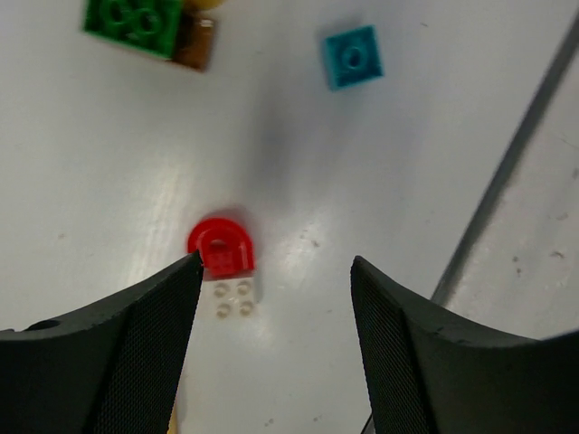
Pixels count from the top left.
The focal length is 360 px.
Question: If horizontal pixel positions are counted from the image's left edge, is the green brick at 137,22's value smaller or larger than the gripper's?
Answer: smaller

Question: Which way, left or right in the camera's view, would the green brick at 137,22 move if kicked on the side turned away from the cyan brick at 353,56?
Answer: right

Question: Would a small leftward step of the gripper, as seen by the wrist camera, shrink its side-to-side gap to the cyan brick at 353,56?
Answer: no

